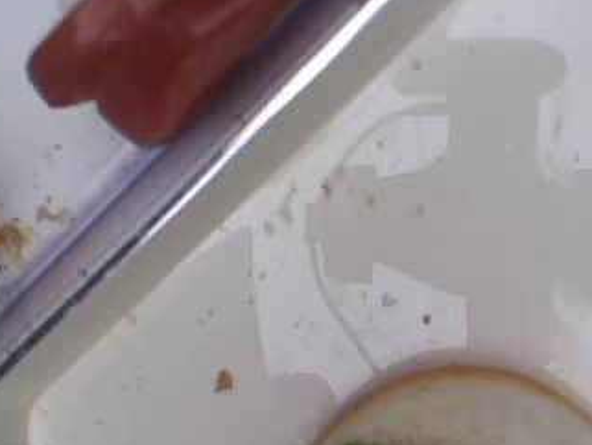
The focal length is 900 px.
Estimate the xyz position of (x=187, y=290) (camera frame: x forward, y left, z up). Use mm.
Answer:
(248, 30, -19)

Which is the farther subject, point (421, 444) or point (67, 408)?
point (67, 408)

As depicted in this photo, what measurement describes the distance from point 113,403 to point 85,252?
0.046 m

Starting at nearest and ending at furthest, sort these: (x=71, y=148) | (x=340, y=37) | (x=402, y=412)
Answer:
(x=340, y=37) < (x=402, y=412) < (x=71, y=148)

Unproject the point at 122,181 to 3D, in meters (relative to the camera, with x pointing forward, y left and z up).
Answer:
(0.246, 0.046, 0.011)

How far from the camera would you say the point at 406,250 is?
233 mm

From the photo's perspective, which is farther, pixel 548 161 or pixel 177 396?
pixel 177 396

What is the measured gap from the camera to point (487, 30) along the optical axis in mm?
219

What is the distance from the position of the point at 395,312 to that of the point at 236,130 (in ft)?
0.211

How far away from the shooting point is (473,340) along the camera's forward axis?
0.768 feet

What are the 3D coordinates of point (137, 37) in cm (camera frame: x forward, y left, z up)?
(17.5, 2.9, 3.4)

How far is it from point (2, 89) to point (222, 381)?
98 millimetres

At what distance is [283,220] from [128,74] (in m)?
0.074

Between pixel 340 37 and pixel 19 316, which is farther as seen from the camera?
pixel 19 316

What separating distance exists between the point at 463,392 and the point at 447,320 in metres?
0.021

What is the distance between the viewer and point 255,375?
0.816 feet

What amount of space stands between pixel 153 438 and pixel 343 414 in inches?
2.20

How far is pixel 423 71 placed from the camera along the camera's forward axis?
22.4cm

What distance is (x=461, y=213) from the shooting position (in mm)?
229

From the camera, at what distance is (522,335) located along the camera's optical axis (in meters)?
0.231

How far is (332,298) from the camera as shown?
9.45 inches

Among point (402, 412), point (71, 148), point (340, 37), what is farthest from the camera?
point (71, 148)

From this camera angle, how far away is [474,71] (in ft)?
0.727
